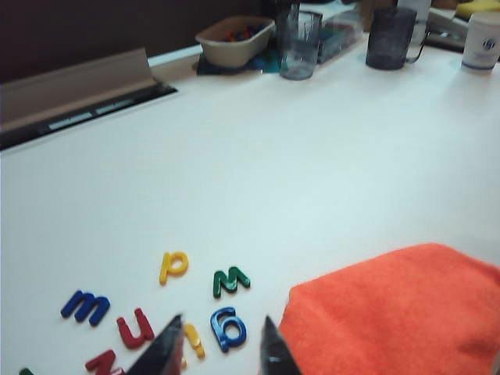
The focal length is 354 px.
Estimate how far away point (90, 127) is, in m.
0.52
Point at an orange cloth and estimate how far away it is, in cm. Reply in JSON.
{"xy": [391, 313], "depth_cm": 26.0}
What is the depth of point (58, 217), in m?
0.37
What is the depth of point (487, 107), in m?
0.55
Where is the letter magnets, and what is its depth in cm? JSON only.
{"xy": [173, 265], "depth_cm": 31.9}
